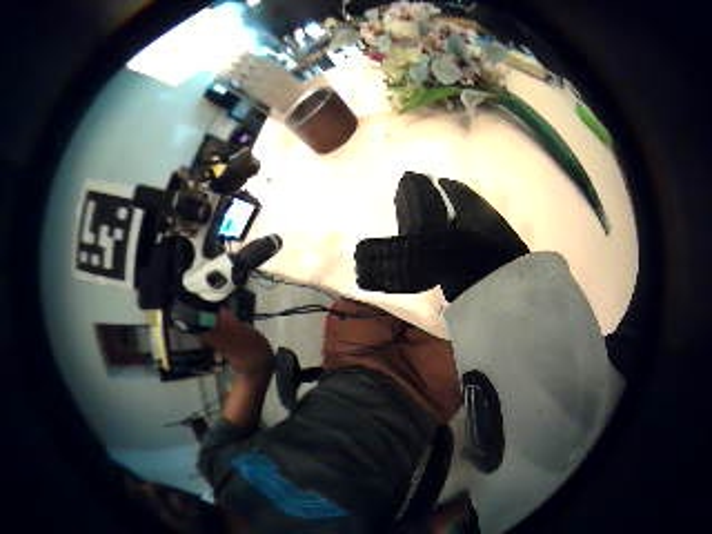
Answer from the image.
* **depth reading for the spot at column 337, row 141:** 283 mm
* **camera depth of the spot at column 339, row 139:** 279 mm
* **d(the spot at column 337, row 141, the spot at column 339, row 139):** 6 mm
